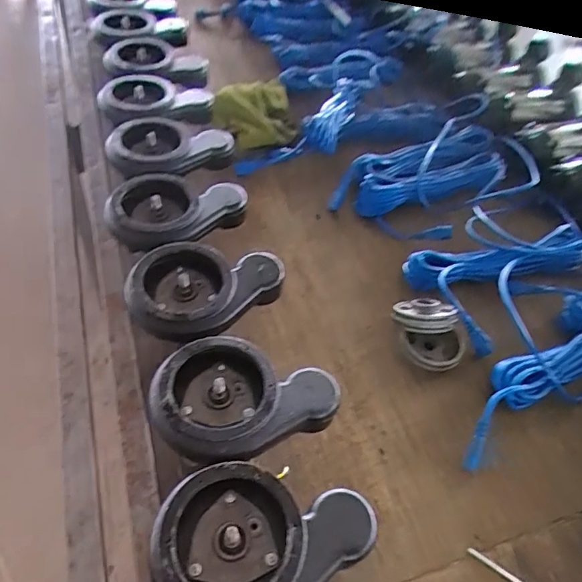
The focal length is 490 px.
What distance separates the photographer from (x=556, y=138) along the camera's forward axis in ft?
3.411

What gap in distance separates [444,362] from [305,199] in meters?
0.419

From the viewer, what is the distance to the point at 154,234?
57.2 cm

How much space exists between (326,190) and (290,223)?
0.403 ft

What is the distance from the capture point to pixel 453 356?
2.348ft

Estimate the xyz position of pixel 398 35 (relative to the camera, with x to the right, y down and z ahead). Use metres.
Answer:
(0.326, -0.775, 1.476)

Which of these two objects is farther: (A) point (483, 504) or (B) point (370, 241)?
(B) point (370, 241)

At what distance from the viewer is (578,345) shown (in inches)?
28.58

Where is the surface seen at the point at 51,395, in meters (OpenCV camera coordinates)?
(-0.836, 0.364, 1.701)

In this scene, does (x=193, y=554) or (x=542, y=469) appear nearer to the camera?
(x=193, y=554)

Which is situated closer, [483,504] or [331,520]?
[331,520]

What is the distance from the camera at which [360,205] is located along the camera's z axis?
0.948 metres

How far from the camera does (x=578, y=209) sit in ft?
3.150

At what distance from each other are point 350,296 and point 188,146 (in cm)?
34.2

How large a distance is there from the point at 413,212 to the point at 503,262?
20.1 cm

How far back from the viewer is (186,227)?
1.949ft

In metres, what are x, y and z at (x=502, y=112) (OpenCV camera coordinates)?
(0.521, -0.439, 1.197)

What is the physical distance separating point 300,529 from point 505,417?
0.402 metres

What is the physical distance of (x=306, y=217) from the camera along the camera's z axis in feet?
3.024

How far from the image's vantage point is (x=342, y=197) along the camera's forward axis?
3.094ft

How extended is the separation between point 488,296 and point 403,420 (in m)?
0.337

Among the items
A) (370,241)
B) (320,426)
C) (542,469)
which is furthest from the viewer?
(370,241)

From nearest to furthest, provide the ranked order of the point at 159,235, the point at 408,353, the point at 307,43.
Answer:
the point at 159,235
the point at 408,353
the point at 307,43
